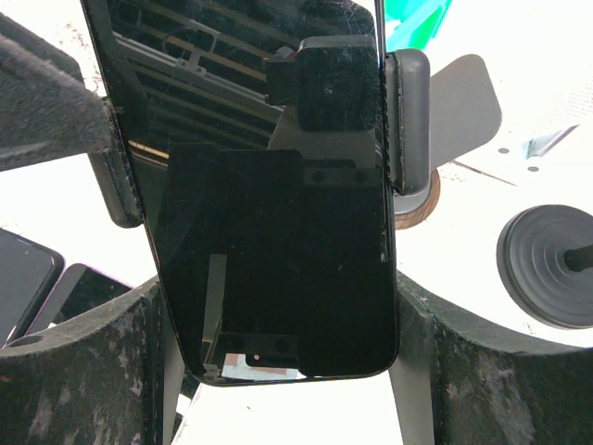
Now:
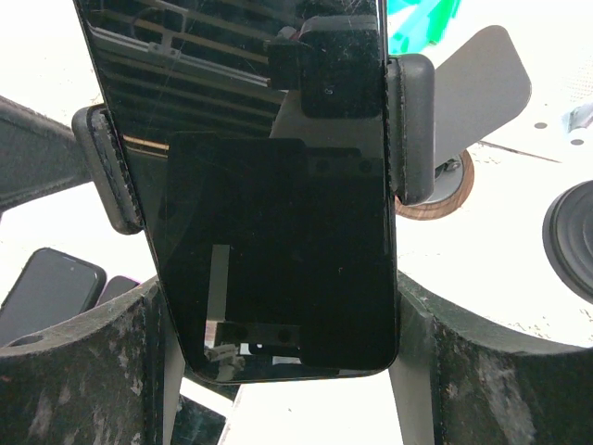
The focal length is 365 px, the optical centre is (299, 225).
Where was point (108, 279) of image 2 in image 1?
[67, 266]
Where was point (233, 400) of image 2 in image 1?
[191, 397]
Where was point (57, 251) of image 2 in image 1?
[11, 233]
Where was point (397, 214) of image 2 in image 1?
hidden
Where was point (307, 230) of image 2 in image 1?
[298, 241]
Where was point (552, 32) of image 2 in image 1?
[519, 64]
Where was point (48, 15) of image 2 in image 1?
out of view
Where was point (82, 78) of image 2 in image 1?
hidden
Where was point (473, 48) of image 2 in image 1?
[451, 73]
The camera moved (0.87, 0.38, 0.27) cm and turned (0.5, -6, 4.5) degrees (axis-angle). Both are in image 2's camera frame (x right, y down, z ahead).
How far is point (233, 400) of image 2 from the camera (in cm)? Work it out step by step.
In image 1: (191, 397)
Lens distortion: small
Corrected for the turn = (191, 397) rotated by (-0.5, 6, -4.5) degrees = (245, 403)
Parallax in x = 245 - 233 = 12 px
Pixels from centre = 245 - 299 = -54 px
Depth = (focal length × move right - pixels from centre × move ahead) / parallax = (365 × 0.87 - (-54) × 0.27) / 12 = (317.55 - (-14.58)) / 12 = 332.13 / 12 = 27.7 cm
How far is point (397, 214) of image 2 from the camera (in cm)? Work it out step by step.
In image 1: hidden, so can't triangulate
Depth by eye ≈ 31.9 cm
